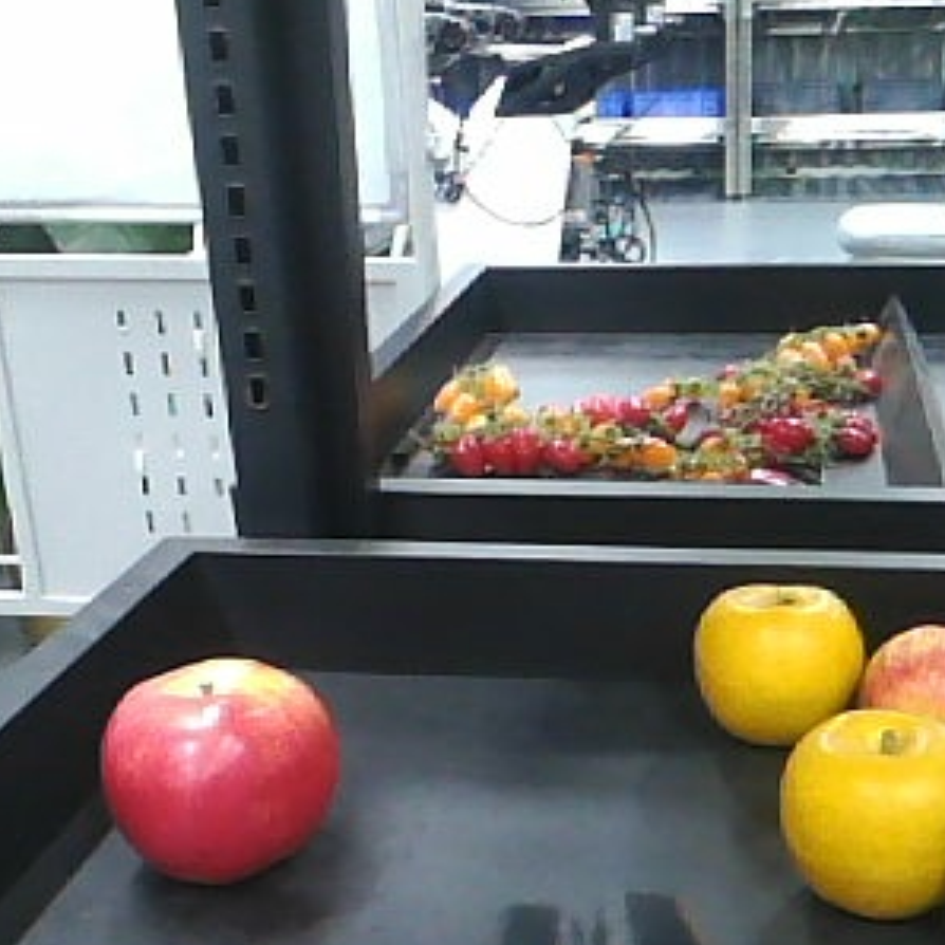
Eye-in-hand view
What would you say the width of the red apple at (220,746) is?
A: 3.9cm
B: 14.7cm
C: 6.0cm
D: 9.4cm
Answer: D
